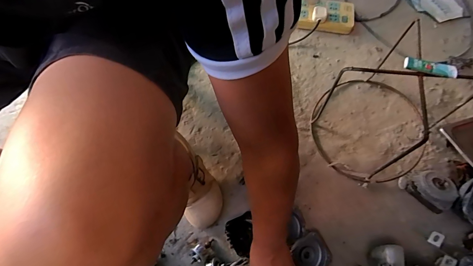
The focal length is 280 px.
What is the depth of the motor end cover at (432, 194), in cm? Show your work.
Endpoints: (404, 176), (449, 209)
Real size ≈ 12.9 cm
Size in pixels = √((449 − 404)² + (209 − 176)²) = 56 px
Depth = focal length × real size ÷ size in pixels = 280 × 12.9 ÷ 56 = 64.5 cm
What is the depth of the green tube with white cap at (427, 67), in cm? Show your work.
Endpoints: (403, 62), (458, 73)
Real size ≈ 9.4 cm
Size in pixels = √((458 − 403)² + (73 − 62)²) = 56 px
Depth = focal length × real size ÷ size in pixels = 280 × 9.4 ÷ 56 = 47.0 cm
